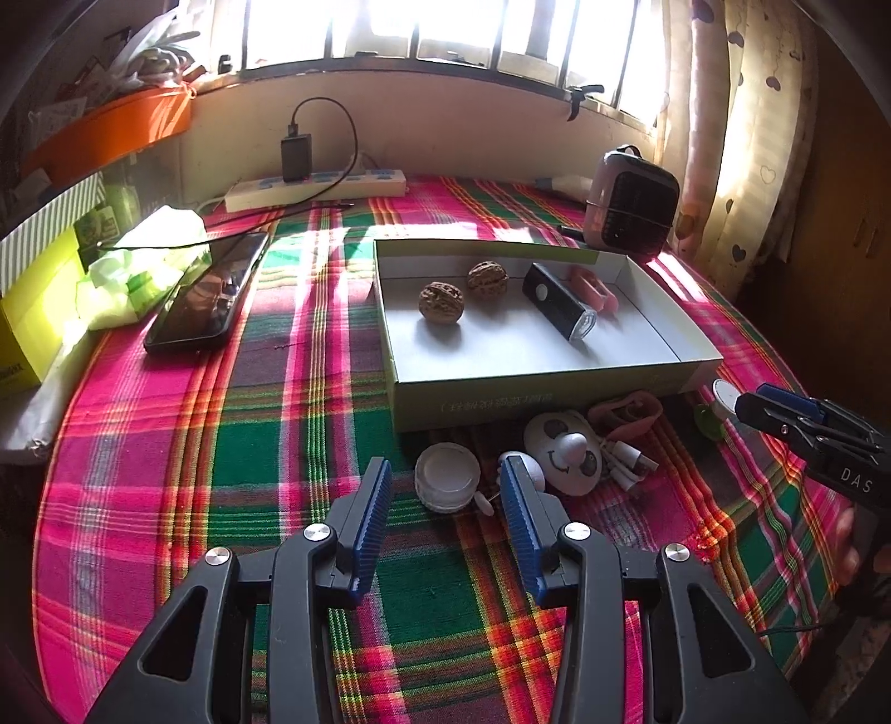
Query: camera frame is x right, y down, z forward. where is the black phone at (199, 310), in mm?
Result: (-188, -52, 211)
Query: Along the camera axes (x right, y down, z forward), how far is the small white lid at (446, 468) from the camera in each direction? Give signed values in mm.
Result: (1, 38, 140)
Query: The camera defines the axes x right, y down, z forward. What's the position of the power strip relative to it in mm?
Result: (-236, -247, 364)
